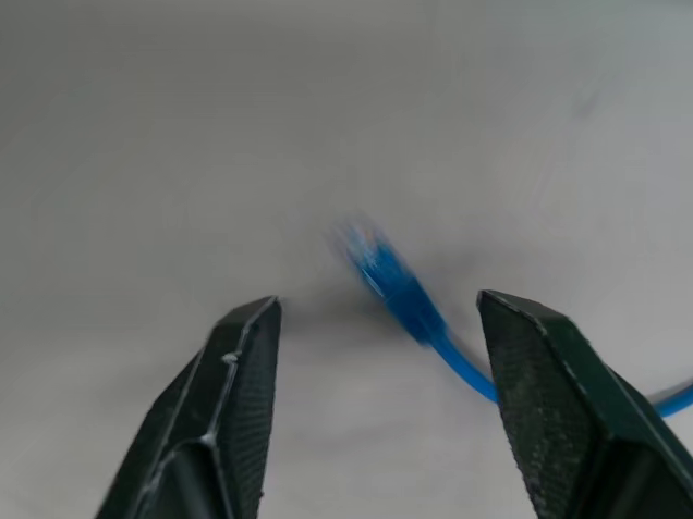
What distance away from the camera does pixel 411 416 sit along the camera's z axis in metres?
0.109

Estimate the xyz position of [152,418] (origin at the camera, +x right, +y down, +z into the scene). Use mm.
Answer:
(-29, 23, 62)

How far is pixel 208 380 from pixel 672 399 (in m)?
0.148

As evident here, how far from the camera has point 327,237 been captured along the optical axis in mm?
106

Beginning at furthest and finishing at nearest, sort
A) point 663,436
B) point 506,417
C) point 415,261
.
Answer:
1. point 415,261
2. point 506,417
3. point 663,436

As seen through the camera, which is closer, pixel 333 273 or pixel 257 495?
pixel 257 495

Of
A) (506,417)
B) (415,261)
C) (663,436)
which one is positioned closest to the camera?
(663,436)

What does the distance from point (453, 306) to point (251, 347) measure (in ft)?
0.197

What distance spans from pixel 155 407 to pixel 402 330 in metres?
0.064

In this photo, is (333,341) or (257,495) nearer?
(257,495)

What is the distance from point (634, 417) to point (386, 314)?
59mm

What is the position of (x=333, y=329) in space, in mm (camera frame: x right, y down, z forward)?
(-3, 17, 106)

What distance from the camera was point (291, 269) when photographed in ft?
0.340

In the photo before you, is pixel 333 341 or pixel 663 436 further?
pixel 333 341

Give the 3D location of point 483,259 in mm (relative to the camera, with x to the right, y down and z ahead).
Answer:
(37, 0, 117)

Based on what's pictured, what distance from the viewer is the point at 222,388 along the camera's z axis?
64 mm

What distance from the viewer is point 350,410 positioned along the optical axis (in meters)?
0.105

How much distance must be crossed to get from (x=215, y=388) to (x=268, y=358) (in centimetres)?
2.3

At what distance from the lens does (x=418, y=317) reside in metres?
0.113

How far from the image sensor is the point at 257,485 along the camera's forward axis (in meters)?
0.075

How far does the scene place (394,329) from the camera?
0.363ft

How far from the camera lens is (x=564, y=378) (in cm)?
6.5
